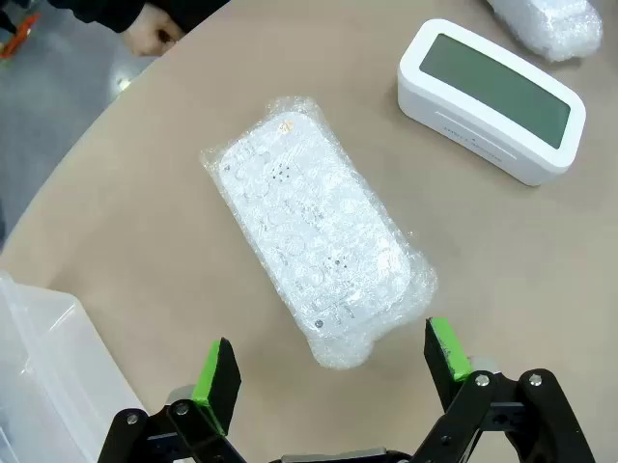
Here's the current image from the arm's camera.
In camera coordinates, the bare digital clock near <491, 95> has a depth of 19.5 centimeters.
In camera coordinates, the bubble-wrapped clock near <315, 232> has a depth of 19.8 centimeters.
In camera coordinates, the surface at <223, 298> has a depth of 25.9 centimeters.
In camera coordinates, the surface at <101, 384> has a depth of 22.5 centimeters.
In camera coordinates, the surface at <353, 127> has a depth of 25.6 centimeters.
